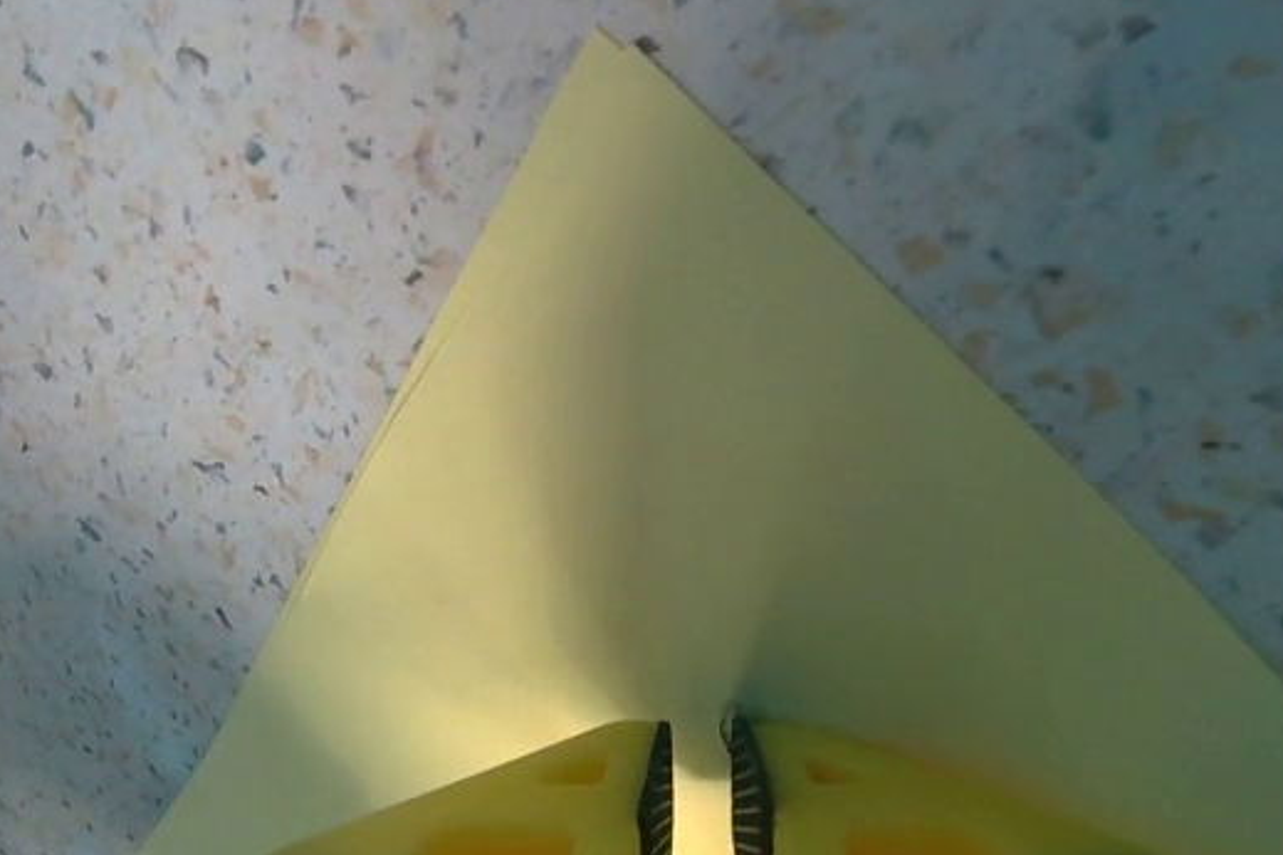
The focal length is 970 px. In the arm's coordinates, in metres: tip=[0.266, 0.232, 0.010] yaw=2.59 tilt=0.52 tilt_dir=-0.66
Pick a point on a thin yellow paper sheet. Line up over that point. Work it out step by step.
Thin yellow paper sheet: at (678, 475)
Spot straight below the gripper: (716, 757)
Offset right in the picture ≈ -0.003 m
Offset up in the picture ≈ 0.030 m
Picture right, in the arm's axes = (cos(yaw), sin(yaw)) = (cos(2.59), sin(2.59)) = (-0.852, 0.524)
Picture up, in the arm's axes = (-sin(yaw), cos(yaw)) = (-0.524, -0.852)
Move = offset right × picture right + offset up × picture up = -0.003 × (-0.852, 0.524) + 0.030 × (-0.524, -0.852) = (-0.013, -0.027) m
Target = tip + move = (0.266, 0.232) + (-0.013, -0.027) = (0.253, 0.205) m
Length of the move = √((-0.013)² + (-0.027)²) = 0.030 m
Lined up before the move (within 0.02 m)? 0.030 ≥ 0.02, so no
